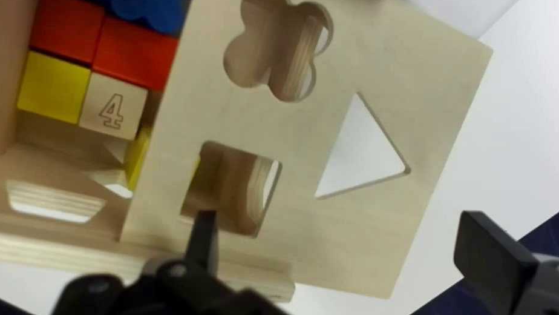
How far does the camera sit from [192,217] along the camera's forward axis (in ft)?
0.56

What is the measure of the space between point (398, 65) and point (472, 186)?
0.25m

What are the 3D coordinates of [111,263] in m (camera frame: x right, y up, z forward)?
(-0.059, -0.037, 0.150)

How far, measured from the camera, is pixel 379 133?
1.134 feet

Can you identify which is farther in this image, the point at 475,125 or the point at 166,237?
the point at 475,125

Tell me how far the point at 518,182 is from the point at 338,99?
304 millimetres

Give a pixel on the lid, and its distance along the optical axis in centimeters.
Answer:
(304, 127), 17.2 centimeters

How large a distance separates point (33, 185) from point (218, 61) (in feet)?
0.30

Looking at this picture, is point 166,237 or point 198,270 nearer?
point 198,270

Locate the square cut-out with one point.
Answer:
[230,188]

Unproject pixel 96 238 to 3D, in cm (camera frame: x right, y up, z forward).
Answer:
(-6.6, -2.9, 15.5)

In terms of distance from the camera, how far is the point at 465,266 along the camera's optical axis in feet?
0.51

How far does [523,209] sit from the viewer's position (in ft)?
1.38

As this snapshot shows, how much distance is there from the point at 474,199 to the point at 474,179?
0.061 ft

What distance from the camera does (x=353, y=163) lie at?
34.6 cm

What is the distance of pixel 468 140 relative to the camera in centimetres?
37.5

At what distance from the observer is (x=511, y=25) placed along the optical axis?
0.36 meters

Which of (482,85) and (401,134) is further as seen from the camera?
(482,85)

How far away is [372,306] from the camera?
0.39 metres
